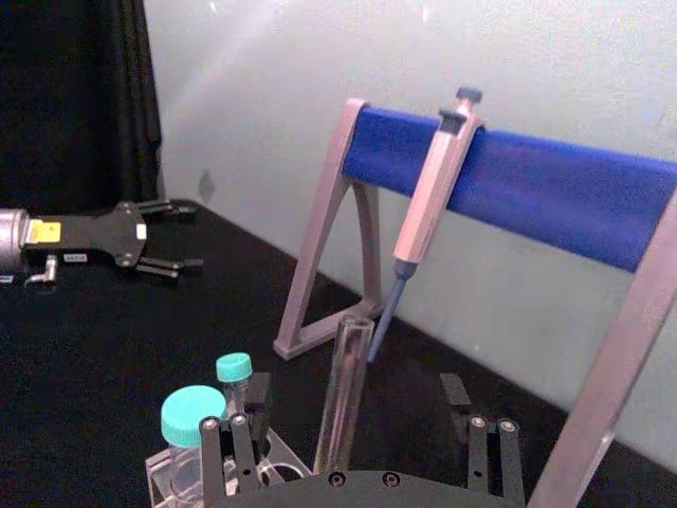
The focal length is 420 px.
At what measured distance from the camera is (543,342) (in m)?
0.43

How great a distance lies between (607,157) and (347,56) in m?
0.36

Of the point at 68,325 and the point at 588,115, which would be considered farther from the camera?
the point at 68,325

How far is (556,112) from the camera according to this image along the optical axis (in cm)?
37.1

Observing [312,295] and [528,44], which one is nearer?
[528,44]

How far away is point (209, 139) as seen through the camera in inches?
31.61

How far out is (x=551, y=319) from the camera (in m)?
0.42

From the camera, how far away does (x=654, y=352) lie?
36.1 cm

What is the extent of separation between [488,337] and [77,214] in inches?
34.61

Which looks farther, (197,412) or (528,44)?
(528,44)

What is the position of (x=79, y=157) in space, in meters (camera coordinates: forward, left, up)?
(0.871, 0.540, 0.205)

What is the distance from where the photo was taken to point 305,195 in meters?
0.65

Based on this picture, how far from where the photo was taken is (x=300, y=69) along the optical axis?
1.924 ft

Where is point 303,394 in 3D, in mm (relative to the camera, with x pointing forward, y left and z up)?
(415, 33, -140)

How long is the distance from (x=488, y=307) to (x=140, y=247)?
0.37 meters

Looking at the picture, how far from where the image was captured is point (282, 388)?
1.370ft

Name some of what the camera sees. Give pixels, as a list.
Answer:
- tube (348, 393)

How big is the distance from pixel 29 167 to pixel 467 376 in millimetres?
883
